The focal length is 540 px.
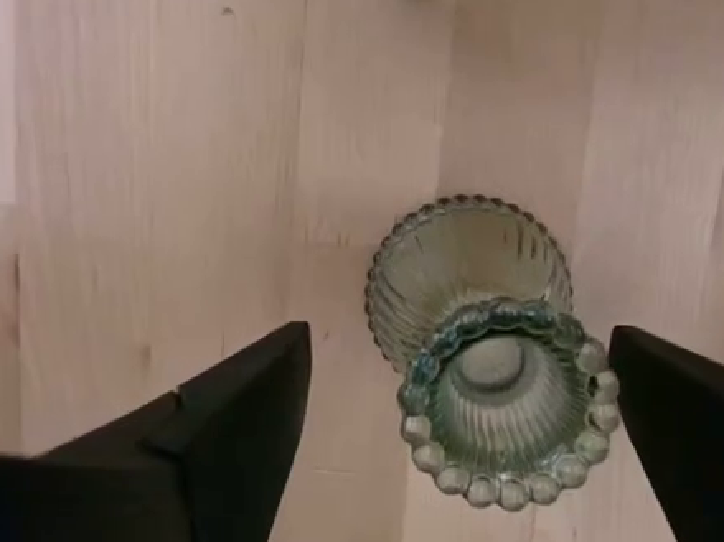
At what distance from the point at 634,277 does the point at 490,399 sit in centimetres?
10.2

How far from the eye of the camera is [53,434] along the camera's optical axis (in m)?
0.205

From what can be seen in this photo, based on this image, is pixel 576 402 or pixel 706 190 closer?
pixel 576 402

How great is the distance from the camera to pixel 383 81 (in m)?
0.171

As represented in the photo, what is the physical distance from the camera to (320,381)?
19.0 cm

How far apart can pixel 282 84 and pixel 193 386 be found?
12.4cm

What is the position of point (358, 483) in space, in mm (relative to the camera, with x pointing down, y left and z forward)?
(77, 1, 195)

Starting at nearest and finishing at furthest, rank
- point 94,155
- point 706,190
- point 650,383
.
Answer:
point 650,383
point 706,190
point 94,155

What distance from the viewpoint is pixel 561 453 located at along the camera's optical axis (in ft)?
0.301

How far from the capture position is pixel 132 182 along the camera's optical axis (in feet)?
0.611

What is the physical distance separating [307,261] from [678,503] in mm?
130

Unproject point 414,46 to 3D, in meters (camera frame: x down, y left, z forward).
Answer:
(-0.072, -0.017, 0.169)

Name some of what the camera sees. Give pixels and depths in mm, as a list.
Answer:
- green bell-shaped candle stick holder [490, 351]: 101 mm

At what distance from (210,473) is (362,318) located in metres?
0.120

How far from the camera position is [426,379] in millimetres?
95

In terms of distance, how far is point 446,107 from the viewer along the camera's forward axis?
17.0cm

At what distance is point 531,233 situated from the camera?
0.165 metres

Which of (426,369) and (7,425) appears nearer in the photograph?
(426,369)
